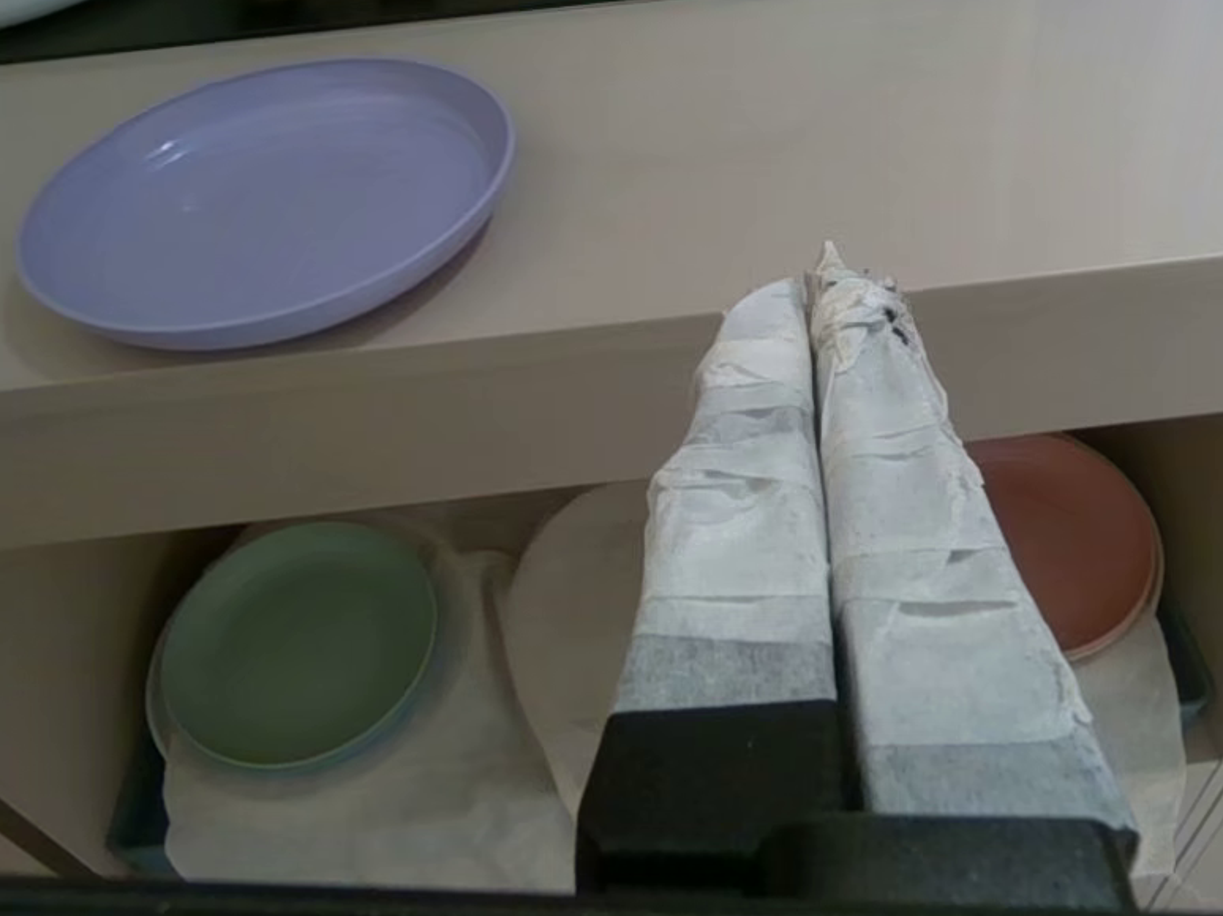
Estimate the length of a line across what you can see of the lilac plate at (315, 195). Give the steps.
Real size ≈ 19.2 cm
Opposite edges: (18, 263), (513, 150)
Size in pixels = √((513 - 18)² + (263 - 150)²) = 508 px
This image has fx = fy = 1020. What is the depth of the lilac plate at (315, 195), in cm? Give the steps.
Distance from the camera = focal length · real size / size in pixels = 1020 · 19.2 / 508 = 38.6 cm
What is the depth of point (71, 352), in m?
0.37
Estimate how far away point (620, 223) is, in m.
0.41
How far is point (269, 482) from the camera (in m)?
0.41
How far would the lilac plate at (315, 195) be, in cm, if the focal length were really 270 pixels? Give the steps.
Distance from the camera = focal length · real size / size in pixels = 270 · 19.2 / 508 = 10.2 cm
